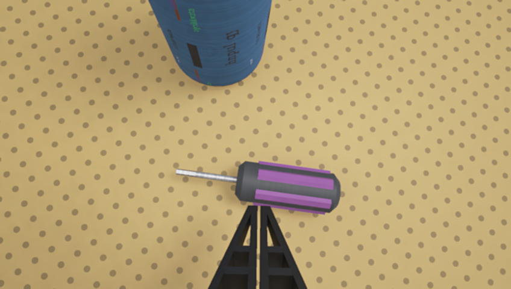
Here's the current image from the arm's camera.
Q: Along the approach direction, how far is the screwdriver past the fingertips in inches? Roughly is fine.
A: About 1 inch
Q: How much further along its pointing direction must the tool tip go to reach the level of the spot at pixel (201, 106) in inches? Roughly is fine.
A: About 3 inches
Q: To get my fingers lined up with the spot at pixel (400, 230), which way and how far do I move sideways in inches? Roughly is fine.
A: Right: 3 inches
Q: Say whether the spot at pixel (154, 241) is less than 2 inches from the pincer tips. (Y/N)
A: N
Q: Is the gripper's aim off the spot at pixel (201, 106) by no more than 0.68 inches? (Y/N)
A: N
